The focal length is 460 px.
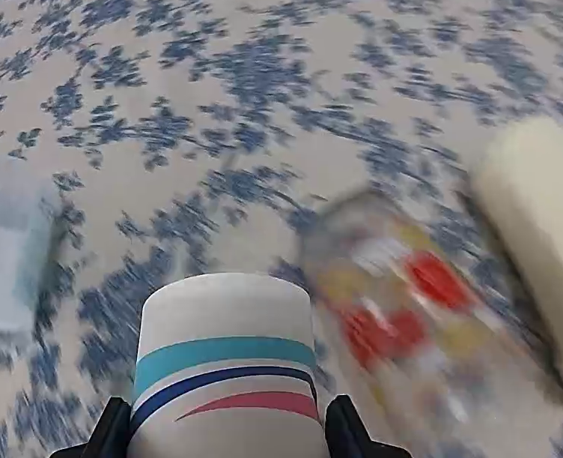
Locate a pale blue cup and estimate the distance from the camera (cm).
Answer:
(1, 255), 17.6 cm

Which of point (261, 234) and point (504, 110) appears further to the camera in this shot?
point (504, 110)

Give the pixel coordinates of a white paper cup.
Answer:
(233, 457)

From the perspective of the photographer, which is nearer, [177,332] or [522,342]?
[177,332]

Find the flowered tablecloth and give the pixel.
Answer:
(158, 97)

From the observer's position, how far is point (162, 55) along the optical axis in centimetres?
32.3

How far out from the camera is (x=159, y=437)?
0.296ft

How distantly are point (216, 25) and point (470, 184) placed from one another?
232 millimetres

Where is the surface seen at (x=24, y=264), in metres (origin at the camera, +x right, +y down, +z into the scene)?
(-0.116, 0.013, 0.185)

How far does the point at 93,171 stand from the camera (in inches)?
10.12

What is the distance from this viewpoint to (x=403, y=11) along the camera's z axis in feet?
1.290

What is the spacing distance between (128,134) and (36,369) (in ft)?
0.505

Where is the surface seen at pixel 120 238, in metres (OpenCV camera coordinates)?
(-0.085, 0.004, 0.233)

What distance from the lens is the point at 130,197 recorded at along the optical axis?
0.248 meters

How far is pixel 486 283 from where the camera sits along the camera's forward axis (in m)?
0.236

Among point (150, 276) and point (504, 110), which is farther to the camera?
point (504, 110)

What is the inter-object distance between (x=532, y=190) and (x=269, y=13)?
0.870 feet

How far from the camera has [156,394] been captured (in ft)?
0.319

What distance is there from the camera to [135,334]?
0.204 m

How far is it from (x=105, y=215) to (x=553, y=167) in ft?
0.775
